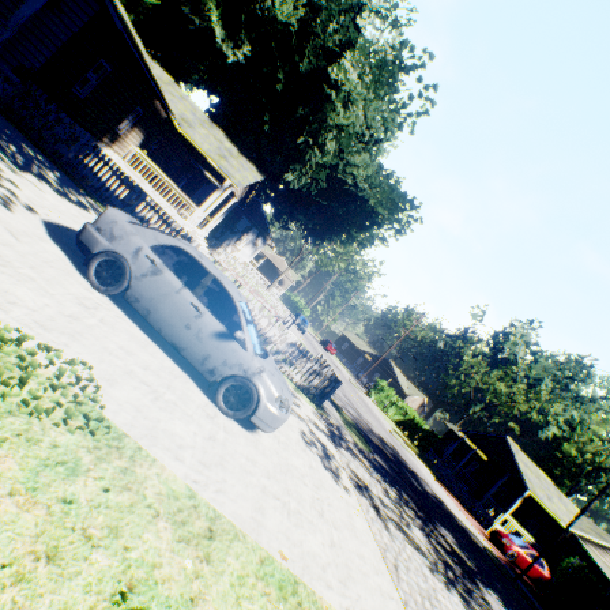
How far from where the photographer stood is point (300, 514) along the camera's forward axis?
21.5ft

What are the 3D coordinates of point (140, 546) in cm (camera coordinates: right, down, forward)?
(-130, 192, 344)

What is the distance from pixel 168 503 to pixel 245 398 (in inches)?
133

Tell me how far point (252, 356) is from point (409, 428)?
168 ft

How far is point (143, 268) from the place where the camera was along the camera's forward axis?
7364 millimetres

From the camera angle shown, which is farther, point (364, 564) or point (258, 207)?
point (258, 207)

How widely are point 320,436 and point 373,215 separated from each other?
78.5ft

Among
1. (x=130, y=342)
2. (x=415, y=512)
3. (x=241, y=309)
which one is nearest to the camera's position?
(x=130, y=342)

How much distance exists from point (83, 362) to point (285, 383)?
4.05 meters

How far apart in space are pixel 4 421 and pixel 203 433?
303 cm

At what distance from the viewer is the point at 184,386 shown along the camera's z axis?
277 inches

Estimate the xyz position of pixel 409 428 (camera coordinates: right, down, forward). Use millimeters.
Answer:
(13092, 15573, 54409)

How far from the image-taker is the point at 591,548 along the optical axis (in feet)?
108

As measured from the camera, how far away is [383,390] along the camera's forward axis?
53242mm

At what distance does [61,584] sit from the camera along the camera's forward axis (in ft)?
8.74

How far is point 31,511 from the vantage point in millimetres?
2922

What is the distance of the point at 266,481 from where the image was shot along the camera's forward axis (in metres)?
6.53

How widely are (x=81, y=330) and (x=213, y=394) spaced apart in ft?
9.17

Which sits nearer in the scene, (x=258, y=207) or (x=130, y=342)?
(x=130, y=342)

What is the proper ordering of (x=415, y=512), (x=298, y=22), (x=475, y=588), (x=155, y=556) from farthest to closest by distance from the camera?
(x=298, y=22) > (x=415, y=512) > (x=475, y=588) > (x=155, y=556)

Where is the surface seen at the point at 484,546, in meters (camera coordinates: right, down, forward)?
(9.13, 12.36, 21.95)

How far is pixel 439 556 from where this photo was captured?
11.9 metres

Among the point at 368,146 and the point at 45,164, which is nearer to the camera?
the point at 45,164
